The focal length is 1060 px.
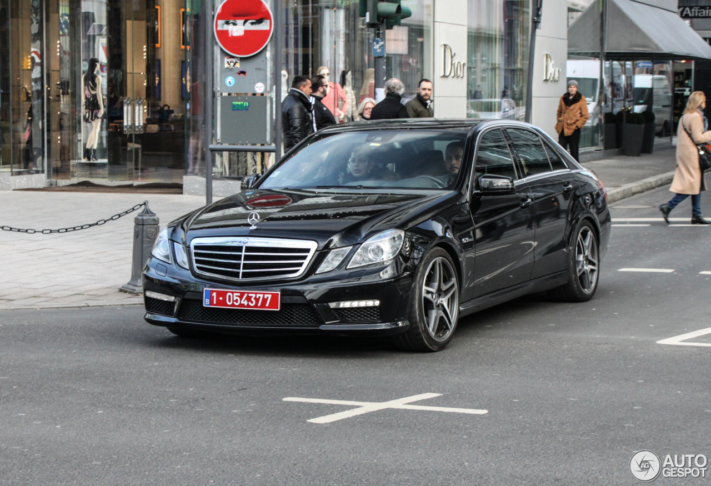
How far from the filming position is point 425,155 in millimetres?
7465

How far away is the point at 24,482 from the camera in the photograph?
13.6 feet

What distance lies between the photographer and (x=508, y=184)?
7.14 m

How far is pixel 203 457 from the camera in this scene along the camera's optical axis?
176 inches

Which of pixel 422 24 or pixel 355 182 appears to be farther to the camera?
pixel 422 24

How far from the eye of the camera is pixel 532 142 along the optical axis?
8.45m

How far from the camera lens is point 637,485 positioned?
4082mm

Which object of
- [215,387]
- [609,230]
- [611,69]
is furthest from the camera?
[611,69]

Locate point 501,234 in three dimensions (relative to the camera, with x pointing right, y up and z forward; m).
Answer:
(1.01, 0.06, 7.37)

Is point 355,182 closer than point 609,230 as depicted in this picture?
Yes

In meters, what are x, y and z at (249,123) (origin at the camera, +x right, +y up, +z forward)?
(-1.07, 1.21, 10.72)

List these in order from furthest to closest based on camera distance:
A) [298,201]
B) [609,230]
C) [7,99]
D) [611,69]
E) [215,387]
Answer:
[611,69] → [7,99] → [609,230] → [298,201] → [215,387]

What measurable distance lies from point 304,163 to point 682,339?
293 cm

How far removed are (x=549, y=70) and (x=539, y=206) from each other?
17.8 metres

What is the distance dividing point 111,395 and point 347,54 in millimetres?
14173

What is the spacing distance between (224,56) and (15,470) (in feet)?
23.5

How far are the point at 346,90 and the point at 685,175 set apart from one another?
22.5 ft

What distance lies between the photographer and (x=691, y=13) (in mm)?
35594

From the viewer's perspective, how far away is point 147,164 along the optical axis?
768 inches

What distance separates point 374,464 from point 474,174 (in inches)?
132

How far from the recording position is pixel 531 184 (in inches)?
314

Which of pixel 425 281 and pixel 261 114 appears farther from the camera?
pixel 261 114

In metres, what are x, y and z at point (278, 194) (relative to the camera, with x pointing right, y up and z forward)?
(-0.54, 0.33, 7.35)
